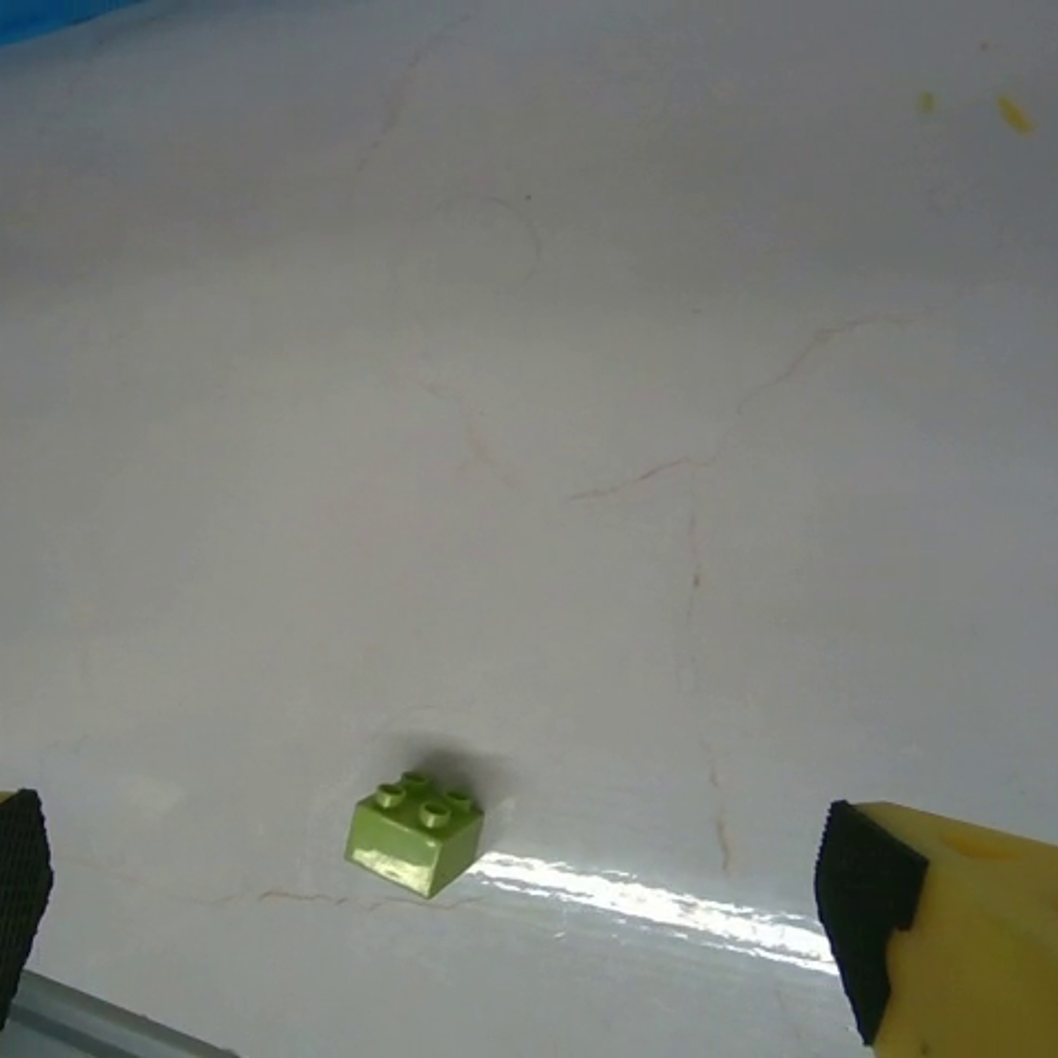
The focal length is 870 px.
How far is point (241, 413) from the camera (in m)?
0.330
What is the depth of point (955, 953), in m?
0.072
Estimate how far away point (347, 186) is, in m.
0.309
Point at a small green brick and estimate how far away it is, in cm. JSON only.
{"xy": [413, 836], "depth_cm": 26.0}
